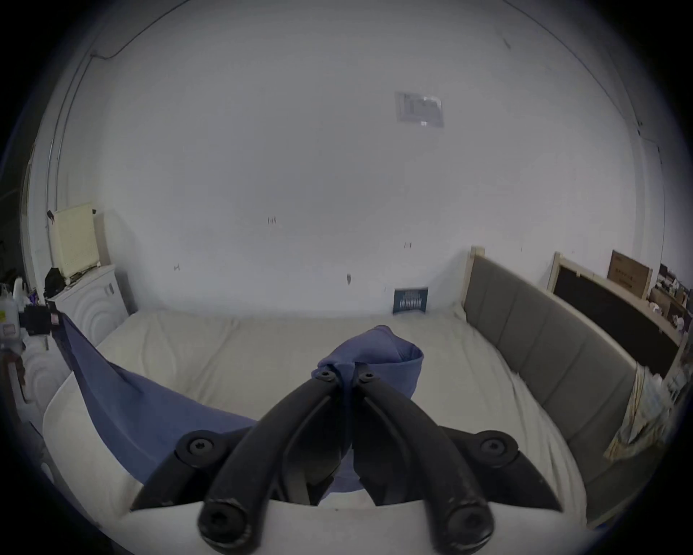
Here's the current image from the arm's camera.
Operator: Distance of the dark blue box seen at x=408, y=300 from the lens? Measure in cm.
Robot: 100.4cm
